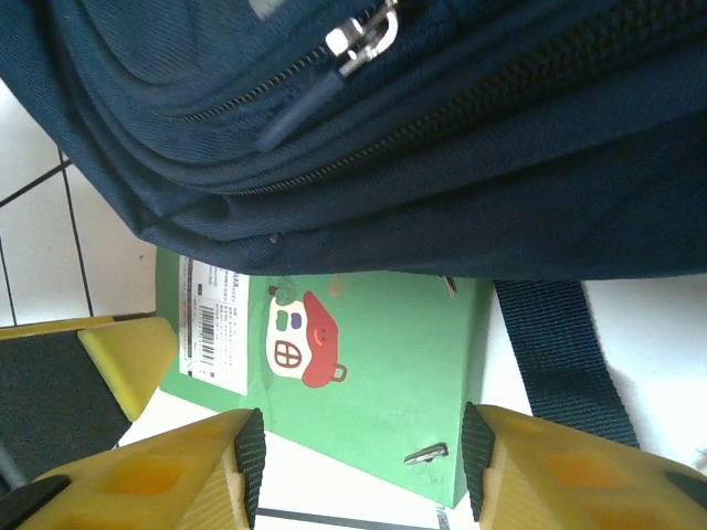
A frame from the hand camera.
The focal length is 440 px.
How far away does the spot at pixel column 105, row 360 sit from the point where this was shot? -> From where the picture was taken, the spot at pixel column 105, row 360 is about 139mm away.
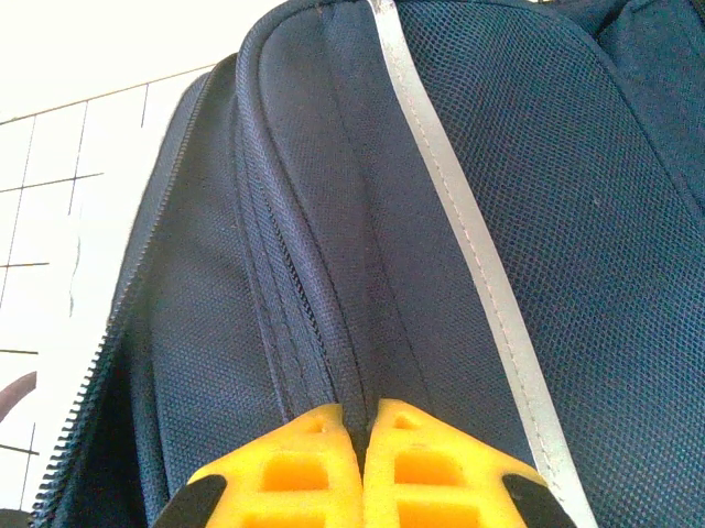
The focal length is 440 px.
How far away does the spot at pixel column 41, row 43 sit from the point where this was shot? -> From where the picture was taken, the spot at pixel column 41, row 43 is about 475mm away.
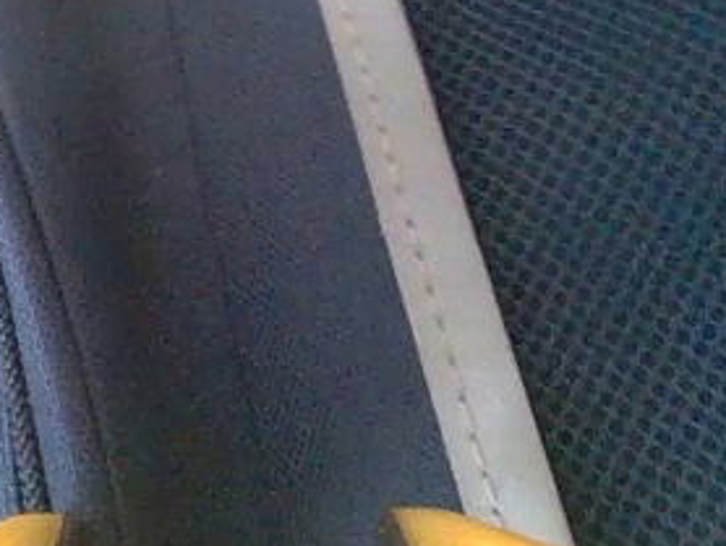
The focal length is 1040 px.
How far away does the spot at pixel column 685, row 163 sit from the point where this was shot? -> From where the picture was taken, the spot at pixel column 685, row 163 is about 136mm away.
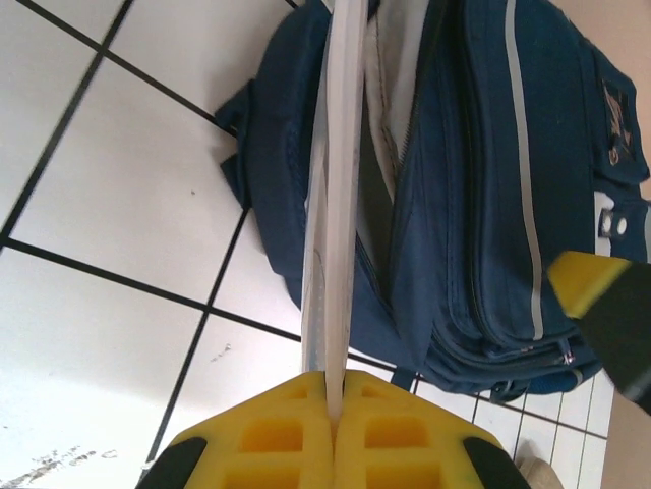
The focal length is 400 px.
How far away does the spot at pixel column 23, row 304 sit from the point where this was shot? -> From where the picture was taken, the spot at pixel column 23, row 304 is about 176mm away.
